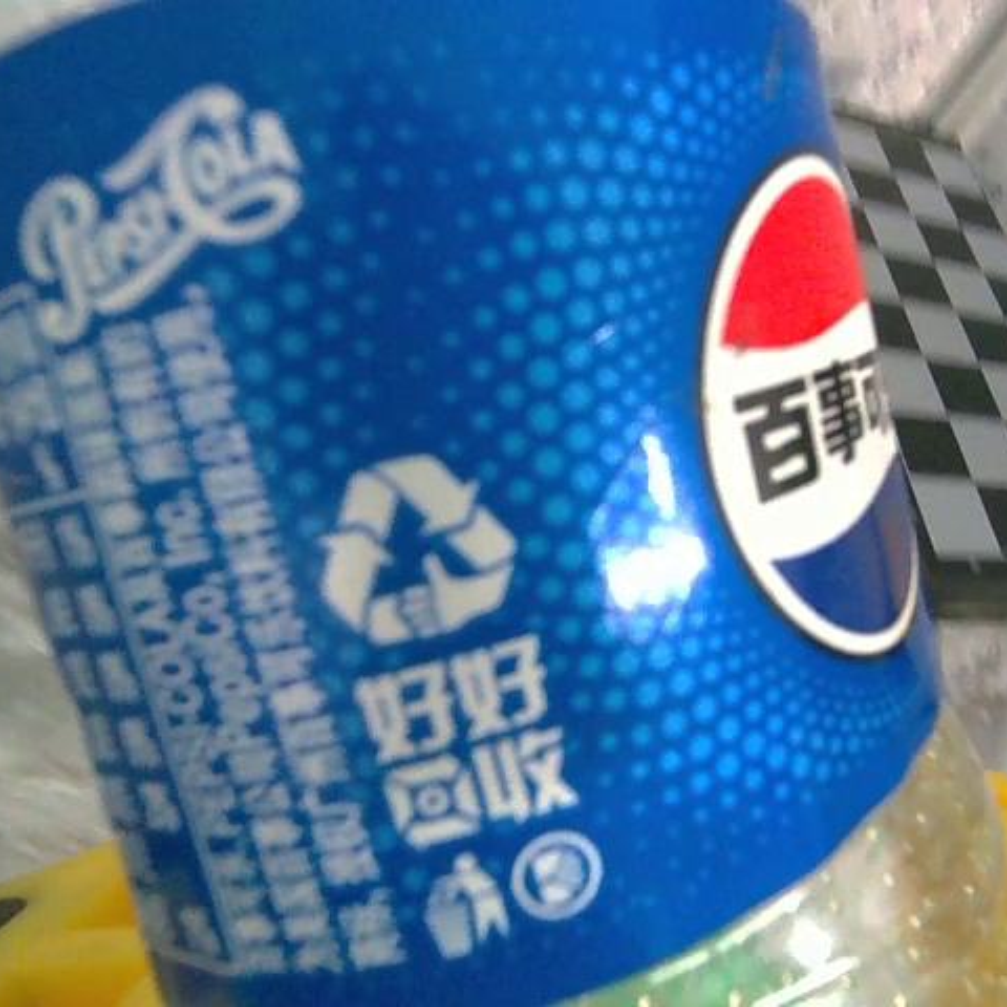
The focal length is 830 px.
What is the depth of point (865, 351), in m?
0.06
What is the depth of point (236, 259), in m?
0.05
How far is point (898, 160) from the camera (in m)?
0.55
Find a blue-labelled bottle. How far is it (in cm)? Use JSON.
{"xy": [416, 368], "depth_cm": 4.8}
